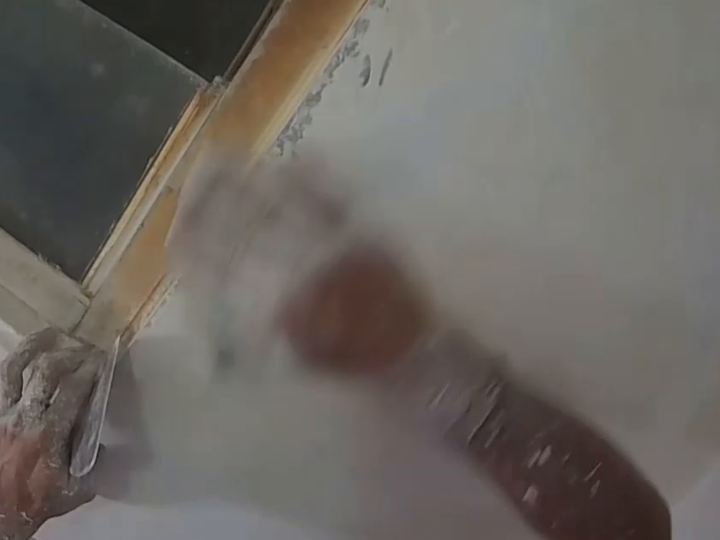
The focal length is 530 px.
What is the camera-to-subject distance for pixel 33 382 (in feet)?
0.947

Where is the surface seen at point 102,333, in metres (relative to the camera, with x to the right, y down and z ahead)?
(-0.182, 0.049, 0.347)

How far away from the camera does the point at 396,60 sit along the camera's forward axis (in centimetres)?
26.7

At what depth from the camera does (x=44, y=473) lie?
0.907ft

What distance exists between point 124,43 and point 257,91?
0.087 metres

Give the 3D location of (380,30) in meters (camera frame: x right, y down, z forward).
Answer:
(0.017, -0.123, 0.260)

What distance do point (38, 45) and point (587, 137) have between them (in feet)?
1.136

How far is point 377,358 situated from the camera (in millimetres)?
283

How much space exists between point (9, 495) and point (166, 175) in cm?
24.3

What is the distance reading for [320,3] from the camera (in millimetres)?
270

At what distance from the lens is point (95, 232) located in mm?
319

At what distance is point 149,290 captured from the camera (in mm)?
332

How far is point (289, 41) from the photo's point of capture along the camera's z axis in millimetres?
277

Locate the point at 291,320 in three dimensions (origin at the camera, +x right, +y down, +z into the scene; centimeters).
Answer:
(-3.6, 2.6, 27.6)

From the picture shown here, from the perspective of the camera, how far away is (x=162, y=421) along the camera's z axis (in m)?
0.347
